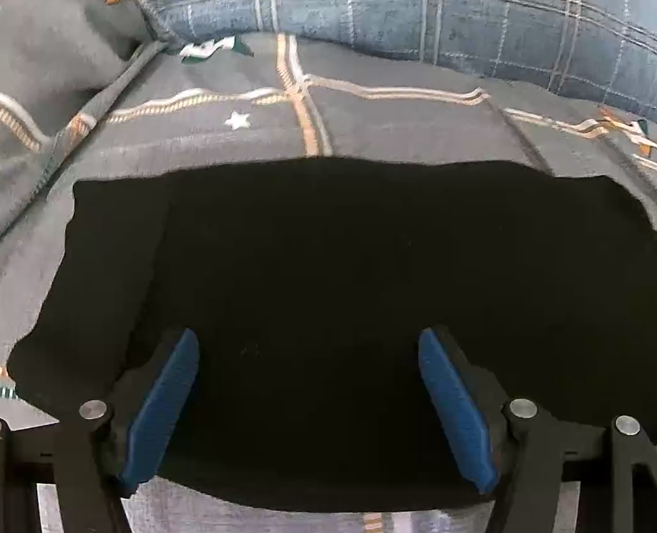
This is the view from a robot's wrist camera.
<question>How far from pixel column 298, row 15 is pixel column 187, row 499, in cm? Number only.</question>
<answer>37</answer>
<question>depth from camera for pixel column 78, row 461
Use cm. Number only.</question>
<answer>6</answer>
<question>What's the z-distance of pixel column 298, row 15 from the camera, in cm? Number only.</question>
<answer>30</answer>
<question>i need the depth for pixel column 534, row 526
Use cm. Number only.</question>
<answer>5</answer>
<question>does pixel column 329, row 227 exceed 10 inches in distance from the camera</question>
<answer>No</answer>
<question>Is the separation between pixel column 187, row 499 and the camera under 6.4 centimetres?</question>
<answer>No</answer>
